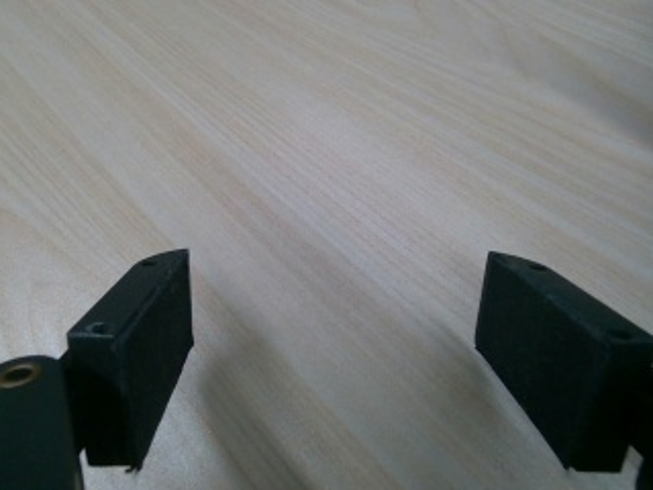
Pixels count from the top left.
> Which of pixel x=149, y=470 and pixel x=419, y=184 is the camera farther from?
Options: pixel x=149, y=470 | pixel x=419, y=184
pixel x=419, y=184
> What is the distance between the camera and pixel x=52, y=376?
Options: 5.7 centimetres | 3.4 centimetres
5.7 centimetres
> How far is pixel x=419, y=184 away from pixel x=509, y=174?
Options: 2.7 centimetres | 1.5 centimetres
2.7 centimetres
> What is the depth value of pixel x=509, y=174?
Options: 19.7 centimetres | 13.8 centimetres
13.8 centimetres
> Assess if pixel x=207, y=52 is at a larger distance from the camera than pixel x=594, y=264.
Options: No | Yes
Yes
